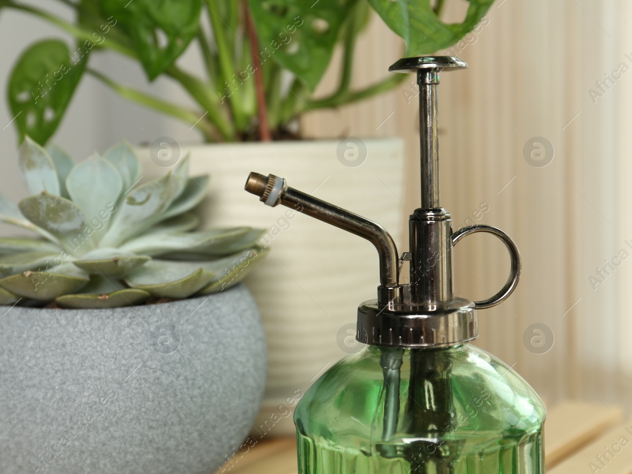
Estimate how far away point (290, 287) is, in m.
0.542
